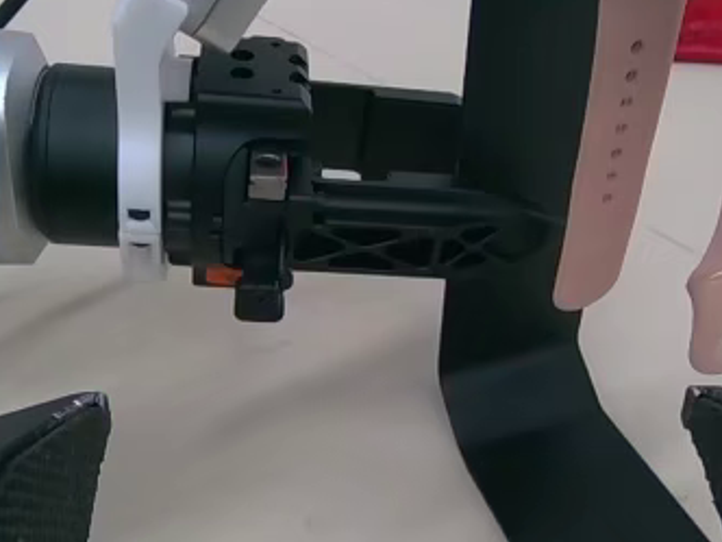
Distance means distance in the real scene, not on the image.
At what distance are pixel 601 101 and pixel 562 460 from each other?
4.43 inches

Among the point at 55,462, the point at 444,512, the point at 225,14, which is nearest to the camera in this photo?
the point at 55,462

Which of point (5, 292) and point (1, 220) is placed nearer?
point (1, 220)

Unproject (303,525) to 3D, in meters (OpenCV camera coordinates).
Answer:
(-0.017, 0.075, 0.248)

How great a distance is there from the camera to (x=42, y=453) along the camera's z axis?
0.077m

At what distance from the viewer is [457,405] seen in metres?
0.275

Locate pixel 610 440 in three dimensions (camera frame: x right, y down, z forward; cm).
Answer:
(7.6, 5.2, 26.4)

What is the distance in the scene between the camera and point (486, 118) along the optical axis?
22.3 centimetres

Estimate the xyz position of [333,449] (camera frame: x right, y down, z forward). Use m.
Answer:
(-0.009, 0.057, 0.270)

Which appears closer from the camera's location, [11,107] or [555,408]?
[11,107]

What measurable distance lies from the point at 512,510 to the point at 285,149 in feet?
0.406

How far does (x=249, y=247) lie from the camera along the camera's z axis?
8.08 inches

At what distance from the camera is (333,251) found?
212 millimetres

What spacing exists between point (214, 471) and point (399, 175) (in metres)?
0.107

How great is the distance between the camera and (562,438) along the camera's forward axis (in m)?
0.265

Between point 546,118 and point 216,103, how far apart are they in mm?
77

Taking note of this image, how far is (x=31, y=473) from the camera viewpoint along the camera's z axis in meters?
0.074

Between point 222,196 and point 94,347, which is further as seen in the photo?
point 94,347

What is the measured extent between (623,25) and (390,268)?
0.254 ft

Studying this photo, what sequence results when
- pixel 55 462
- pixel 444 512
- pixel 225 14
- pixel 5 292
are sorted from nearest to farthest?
1. pixel 55 462
2. pixel 225 14
3. pixel 444 512
4. pixel 5 292

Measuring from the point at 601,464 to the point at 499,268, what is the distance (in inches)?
2.82

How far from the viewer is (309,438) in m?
0.274

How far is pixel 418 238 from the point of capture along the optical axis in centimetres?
21.6
